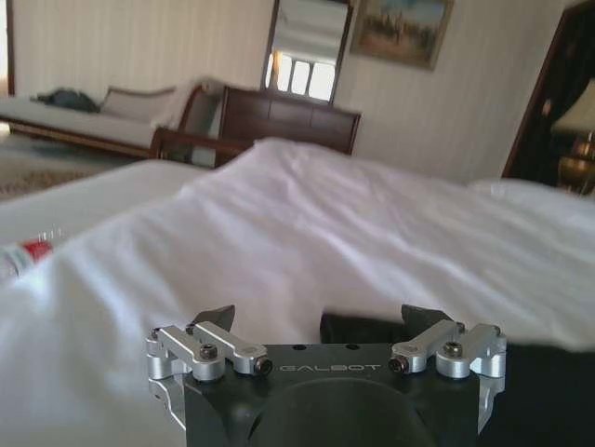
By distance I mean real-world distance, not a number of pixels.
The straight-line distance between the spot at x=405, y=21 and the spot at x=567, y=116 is 169 cm.
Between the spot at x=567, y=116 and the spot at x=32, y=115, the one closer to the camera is the spot at x=567, y=116.
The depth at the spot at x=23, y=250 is 50 cm.
